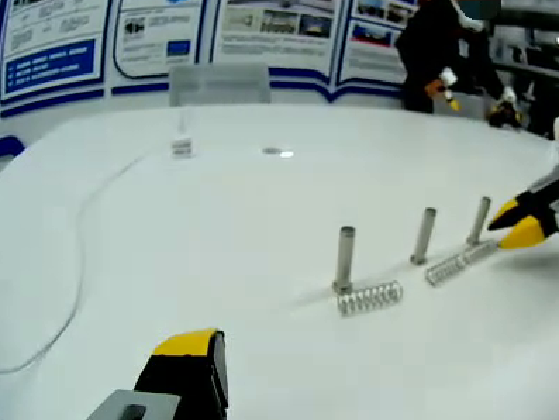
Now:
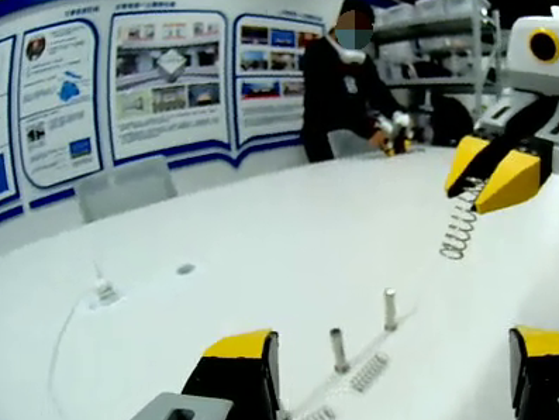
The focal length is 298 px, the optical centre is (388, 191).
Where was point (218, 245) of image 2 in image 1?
[310, 142]
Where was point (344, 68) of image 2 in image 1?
[460, 31]
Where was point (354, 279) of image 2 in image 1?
[441, 198]
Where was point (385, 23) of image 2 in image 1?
[506, 3]
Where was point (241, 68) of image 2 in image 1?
[357, 10]
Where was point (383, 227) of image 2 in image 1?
[475, 171]
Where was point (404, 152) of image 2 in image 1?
[499, 128]
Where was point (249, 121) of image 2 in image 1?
[354, 62]
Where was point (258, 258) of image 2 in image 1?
[349, 159]
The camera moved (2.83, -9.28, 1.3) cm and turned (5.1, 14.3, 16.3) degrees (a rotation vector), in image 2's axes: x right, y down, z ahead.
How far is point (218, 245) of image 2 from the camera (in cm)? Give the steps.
In image 1: (310, 142)
Lens distortion: too large to triangulate
Estimated depth ≈ 54.6 cm
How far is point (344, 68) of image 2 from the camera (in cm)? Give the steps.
In image 1: (460, 31)
Lens distortion: too large to triangulate
Estimated depth ≈ 143.0 cm
